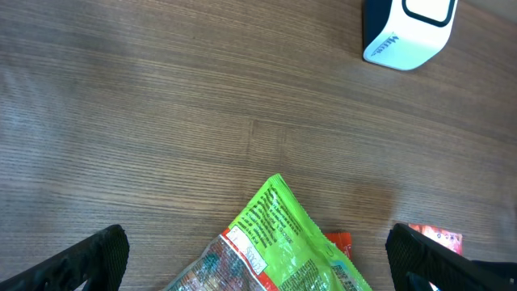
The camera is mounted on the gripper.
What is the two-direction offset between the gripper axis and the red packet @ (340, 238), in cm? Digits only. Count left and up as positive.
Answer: (-8.4, -13.2)
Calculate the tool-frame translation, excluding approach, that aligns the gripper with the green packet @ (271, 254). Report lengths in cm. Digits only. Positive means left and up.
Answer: (-1.1, -11.1)
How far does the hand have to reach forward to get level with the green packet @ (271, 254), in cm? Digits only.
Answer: 9.2
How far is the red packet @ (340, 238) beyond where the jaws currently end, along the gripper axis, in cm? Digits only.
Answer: 13.1
